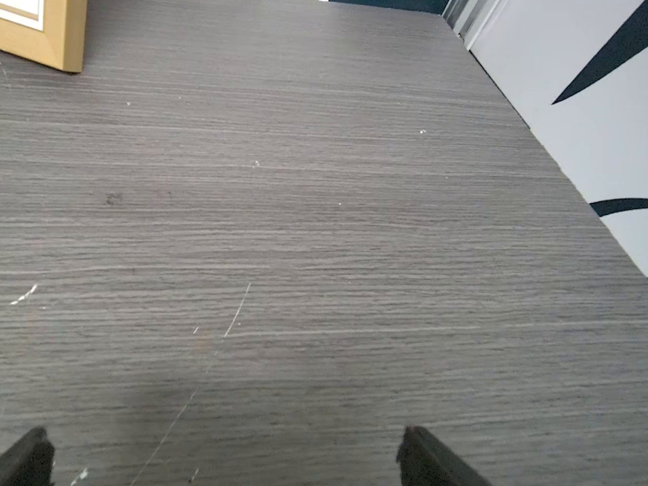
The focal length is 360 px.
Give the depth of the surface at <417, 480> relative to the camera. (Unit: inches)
The surface at <417, 480> has a depth from the camera of 3.8 inches.

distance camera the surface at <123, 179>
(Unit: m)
The distance from the camera to the surface at <123, 179> is 0.174 metres.

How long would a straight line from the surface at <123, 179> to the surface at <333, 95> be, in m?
The distance separating the surface at <123, 179> and the surface at <333, 95> is roughly 0.172 metres.

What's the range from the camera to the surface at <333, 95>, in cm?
The distance between the lens and the surface at <333, 95> is 28.2 centimetres.

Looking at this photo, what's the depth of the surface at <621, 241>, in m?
The distance from the camera to the surface at <621, 241> is 0.343 metres.

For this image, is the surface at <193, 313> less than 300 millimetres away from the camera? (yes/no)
yes

